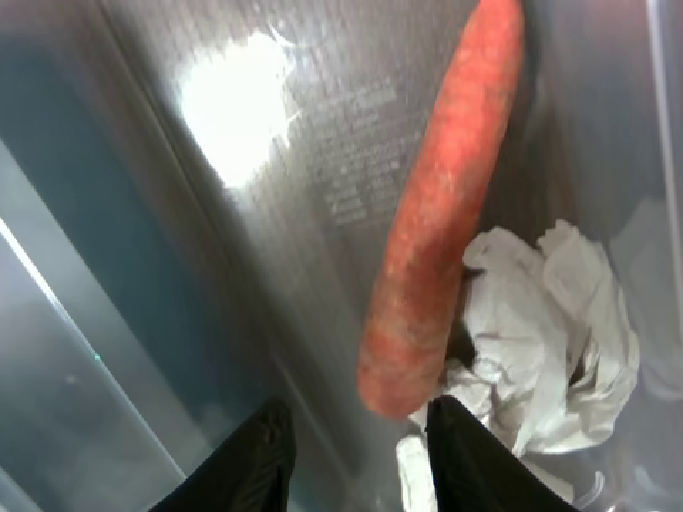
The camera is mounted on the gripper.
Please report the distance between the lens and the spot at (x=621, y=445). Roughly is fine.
Estimated at 7 in.
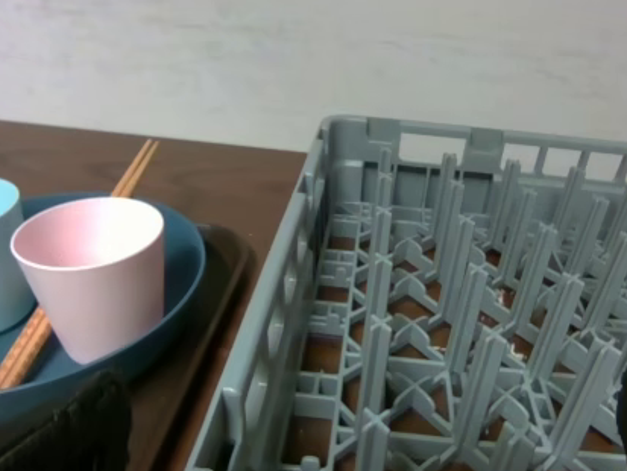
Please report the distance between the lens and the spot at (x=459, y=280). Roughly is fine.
Estimated at 13 in.
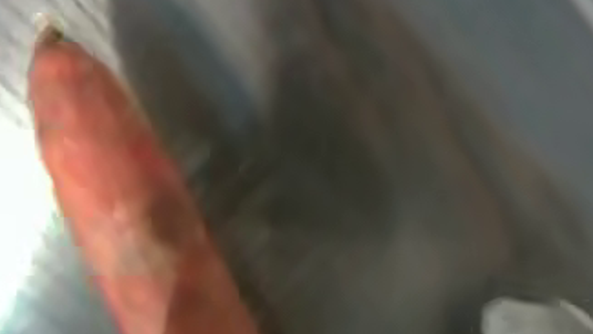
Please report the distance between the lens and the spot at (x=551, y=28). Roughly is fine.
Estimated at 4 in.
